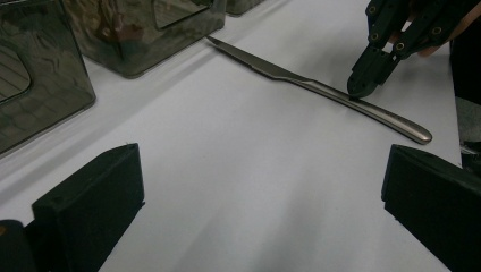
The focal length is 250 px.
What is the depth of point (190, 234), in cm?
13.2
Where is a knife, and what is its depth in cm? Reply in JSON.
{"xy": [276, 73], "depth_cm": 24.1}
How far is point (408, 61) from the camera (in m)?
0.296
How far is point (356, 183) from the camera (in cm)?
16.5
